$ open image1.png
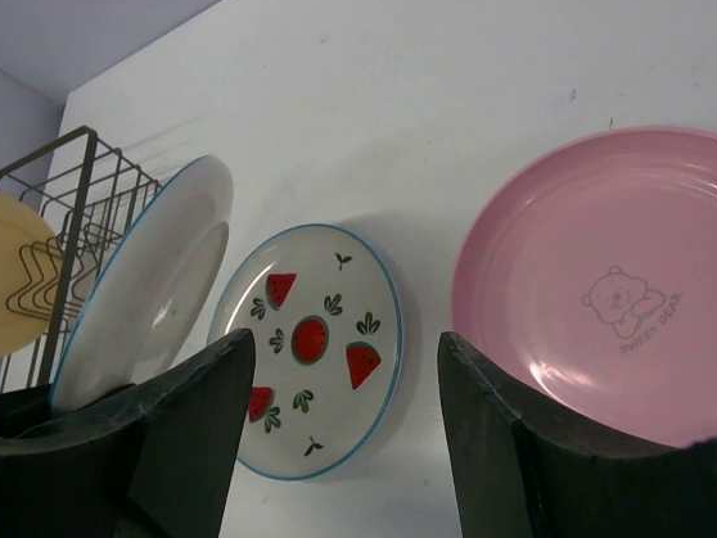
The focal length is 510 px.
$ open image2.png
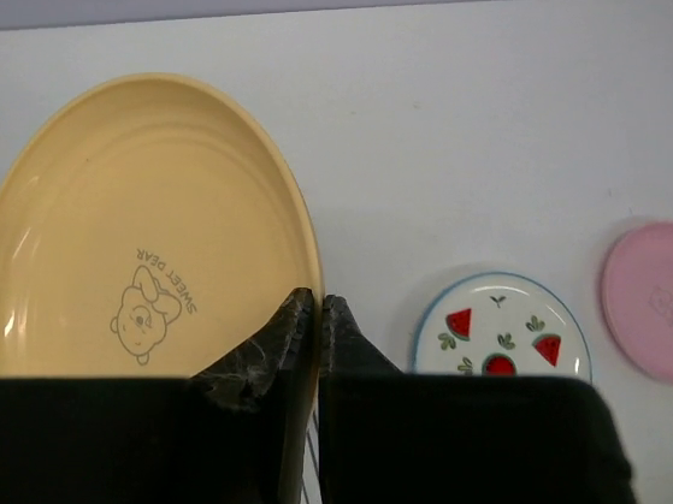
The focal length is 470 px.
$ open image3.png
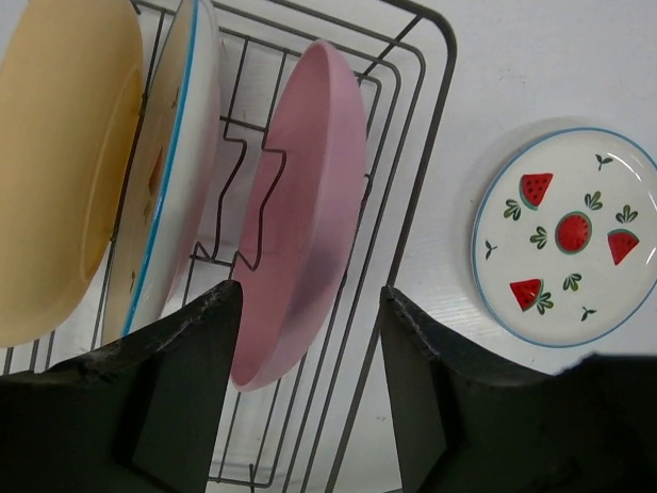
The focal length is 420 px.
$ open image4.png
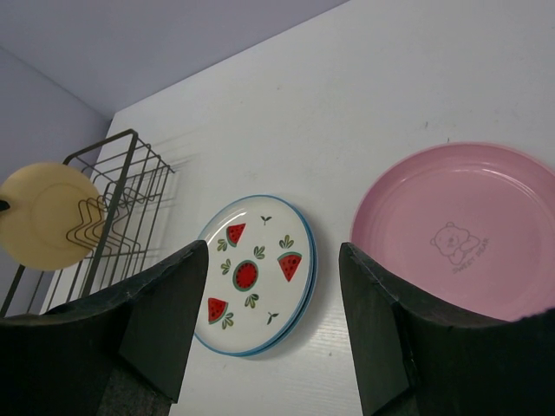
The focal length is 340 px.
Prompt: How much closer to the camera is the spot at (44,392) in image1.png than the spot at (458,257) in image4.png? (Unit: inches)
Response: 3.1 in.

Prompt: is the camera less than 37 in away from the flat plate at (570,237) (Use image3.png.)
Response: Yes.

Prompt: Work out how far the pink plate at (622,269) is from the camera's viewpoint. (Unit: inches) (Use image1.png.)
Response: Approx. 11.7 in.

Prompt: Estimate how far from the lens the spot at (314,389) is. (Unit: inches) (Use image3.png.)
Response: Approx. 15.1 in.

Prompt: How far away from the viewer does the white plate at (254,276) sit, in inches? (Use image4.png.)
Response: Approx. 17.4 in.

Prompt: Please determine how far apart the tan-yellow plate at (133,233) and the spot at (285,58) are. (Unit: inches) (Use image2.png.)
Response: Approx. 16.4 in.

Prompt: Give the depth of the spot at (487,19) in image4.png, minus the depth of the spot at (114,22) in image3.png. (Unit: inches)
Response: 8.8 in.

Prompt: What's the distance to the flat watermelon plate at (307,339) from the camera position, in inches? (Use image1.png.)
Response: Approx. 16.3 in.

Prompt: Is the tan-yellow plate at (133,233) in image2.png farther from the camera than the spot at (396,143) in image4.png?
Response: No.

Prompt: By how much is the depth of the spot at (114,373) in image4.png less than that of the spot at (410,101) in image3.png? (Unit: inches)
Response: 11.3 in.

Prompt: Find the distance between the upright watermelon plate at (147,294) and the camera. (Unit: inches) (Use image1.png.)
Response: Approx. 9.9 in.

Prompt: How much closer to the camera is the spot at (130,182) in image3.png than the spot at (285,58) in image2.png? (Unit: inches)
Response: 10.0 in.

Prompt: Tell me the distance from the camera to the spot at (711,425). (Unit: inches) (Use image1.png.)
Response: Approx. 9.8 in.

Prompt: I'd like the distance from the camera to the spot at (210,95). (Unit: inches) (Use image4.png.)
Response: Approx. 27.6 in.

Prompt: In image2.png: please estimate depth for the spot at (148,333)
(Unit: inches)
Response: Approx. 8.2 in.

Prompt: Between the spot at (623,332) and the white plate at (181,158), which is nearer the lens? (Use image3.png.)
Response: The white plate at (181,158).

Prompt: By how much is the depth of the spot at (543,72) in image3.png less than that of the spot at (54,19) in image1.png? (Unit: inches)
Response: 13.7 in.

